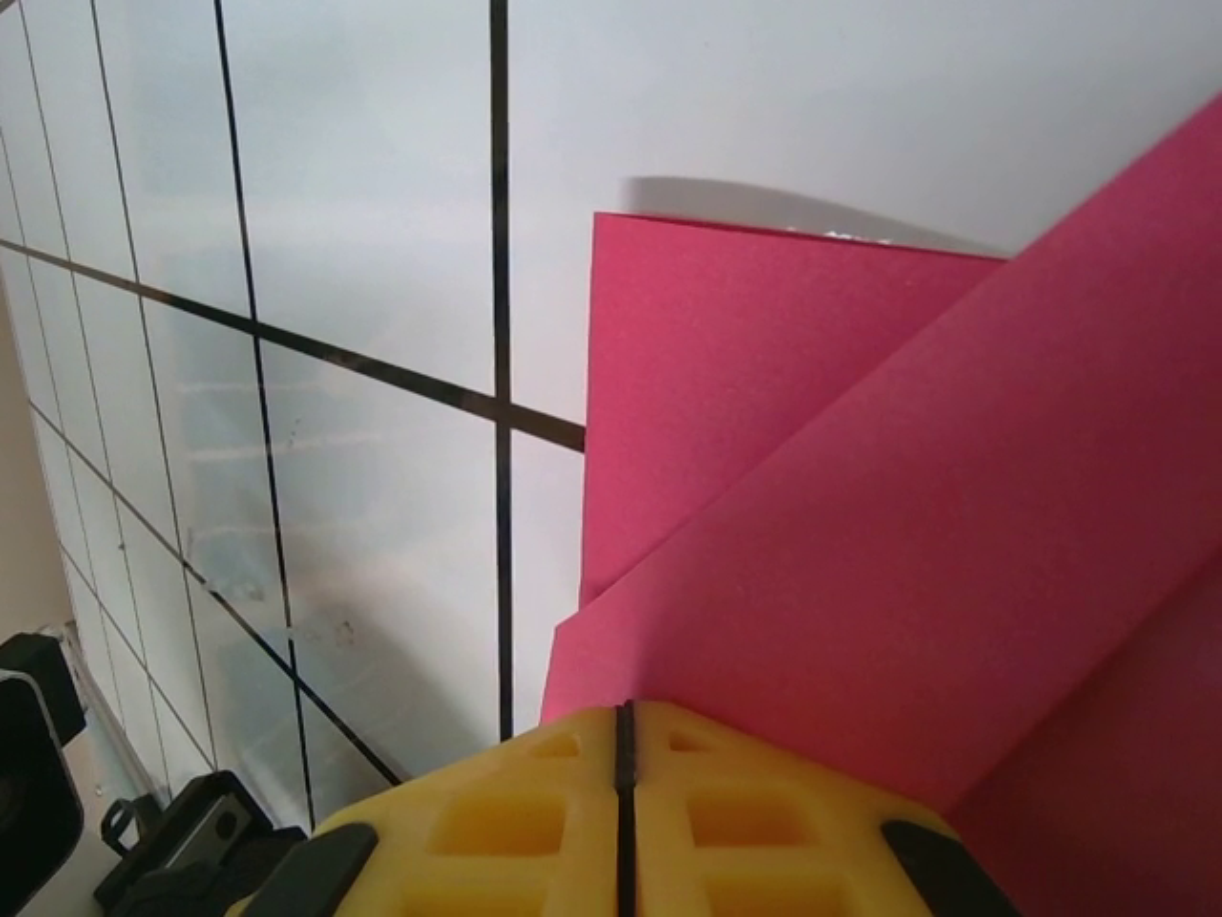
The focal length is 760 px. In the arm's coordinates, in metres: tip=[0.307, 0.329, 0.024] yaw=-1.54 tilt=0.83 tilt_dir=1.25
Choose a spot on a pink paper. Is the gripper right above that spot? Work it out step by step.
Pink paper: at (919, 574)
Spot straight below the gripper: (689, 709)
Error right in the picture: about 0.033 m
Error up in the picture: about 0.029 m
Picture right, in the arm's axes = (cos(yaw), sin(yaw)) = (cos(-1.54), sin(-1.54)) = (0.031, -1.000)
Picture up, in the arm's axes = (-sin(yaw), cos(yaw)) = (1.000, 0.031)
Move = error right * picture right + error up * picture up = 0.033 * (0.031, -1.000) + 0.029 * (1.000, 0.031) = (0.030, -0.032) m
Goal = tip + move = (0.307, 0.329) + (0.030, -0.032) = (0.337, 0.297) m
Length of the move = sqrt(0.030^2 + (-0.032)^2) = 0.044 m
Lined up (within 0.02 m)? 0.044 >= 0.02, so no
